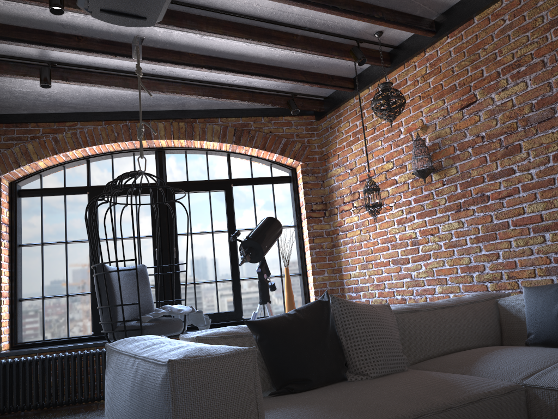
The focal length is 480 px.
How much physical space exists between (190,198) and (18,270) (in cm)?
3869

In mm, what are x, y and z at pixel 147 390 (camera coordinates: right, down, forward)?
(-382, 517, 1403)

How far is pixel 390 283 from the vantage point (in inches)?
165

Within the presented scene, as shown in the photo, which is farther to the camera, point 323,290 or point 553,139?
point 323,290

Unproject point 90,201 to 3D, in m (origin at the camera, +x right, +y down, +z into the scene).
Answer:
(-1.24, -0.08, 3.18)

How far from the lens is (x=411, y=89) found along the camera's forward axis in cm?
397

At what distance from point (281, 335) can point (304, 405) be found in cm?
35

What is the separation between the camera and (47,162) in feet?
15.5

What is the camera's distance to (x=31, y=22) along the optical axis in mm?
3231

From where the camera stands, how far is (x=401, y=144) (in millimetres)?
4071

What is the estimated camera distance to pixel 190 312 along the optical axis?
337 centimetres

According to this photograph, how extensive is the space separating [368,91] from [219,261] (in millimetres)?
38677

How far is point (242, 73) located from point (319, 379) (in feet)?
9.11

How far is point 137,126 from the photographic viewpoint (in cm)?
482

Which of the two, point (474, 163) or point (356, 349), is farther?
point (474, 163)

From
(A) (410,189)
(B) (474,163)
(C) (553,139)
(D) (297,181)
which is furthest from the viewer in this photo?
(D) (297,181)

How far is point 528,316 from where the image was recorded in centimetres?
254

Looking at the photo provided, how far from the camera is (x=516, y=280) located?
3.14 metres

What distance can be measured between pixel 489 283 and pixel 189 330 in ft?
9.31

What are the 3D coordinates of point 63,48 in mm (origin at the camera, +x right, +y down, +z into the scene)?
(-1501, -1139, 3365)

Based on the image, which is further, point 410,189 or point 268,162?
point 268,162

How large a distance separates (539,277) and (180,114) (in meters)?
3.54

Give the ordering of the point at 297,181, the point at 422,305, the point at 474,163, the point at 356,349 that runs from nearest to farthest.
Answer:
the point at 356,349, the point at 422,305, the point at 474,163, the point at 297,181
